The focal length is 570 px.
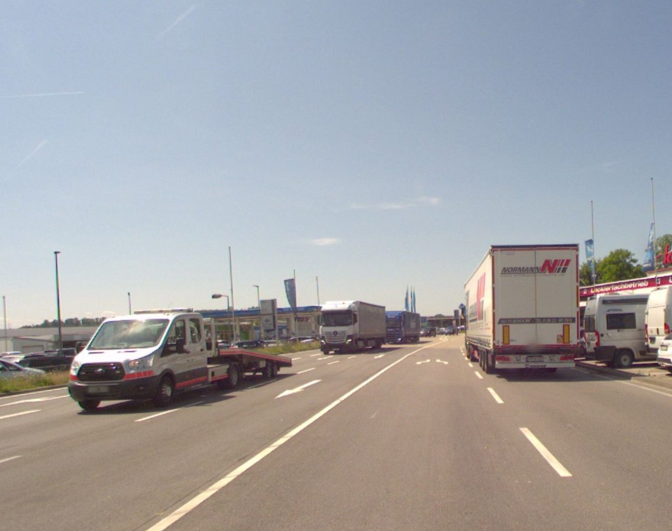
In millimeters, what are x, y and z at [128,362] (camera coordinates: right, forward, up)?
(-4387, 13080, -2123)

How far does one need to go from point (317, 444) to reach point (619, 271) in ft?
244

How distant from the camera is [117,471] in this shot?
6.80 m

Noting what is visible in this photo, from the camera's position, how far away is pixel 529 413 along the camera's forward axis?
9.90 metres

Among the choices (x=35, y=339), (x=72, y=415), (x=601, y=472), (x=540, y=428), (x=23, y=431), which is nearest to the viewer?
(x=601, y=472)

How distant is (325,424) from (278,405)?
2960mm

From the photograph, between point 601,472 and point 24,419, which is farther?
point 24,419

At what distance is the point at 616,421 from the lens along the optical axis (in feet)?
28.0

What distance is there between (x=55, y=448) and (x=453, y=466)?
593cm

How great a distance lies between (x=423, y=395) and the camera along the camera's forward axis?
43.7 ft

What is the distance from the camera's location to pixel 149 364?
1339 cm

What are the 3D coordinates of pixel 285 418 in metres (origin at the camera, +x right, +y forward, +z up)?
(-0.85, 10.14, -2.69)

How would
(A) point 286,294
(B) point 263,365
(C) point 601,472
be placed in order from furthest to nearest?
1. (A) point 286,294
2. (B) point 263,365
3. (C) point 601,472

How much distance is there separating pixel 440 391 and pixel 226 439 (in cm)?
692

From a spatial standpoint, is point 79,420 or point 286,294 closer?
point 79,420

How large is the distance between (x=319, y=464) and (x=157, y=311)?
34.5ft

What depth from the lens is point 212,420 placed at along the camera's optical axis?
35.0 feet

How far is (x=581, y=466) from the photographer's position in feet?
18.8

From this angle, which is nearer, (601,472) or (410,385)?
(601,472)

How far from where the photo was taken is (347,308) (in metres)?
42.3

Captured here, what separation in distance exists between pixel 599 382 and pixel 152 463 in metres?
11.8

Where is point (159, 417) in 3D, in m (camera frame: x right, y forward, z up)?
(-3.34, 11.47, -2.95)

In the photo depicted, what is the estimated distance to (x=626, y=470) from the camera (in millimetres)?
5556
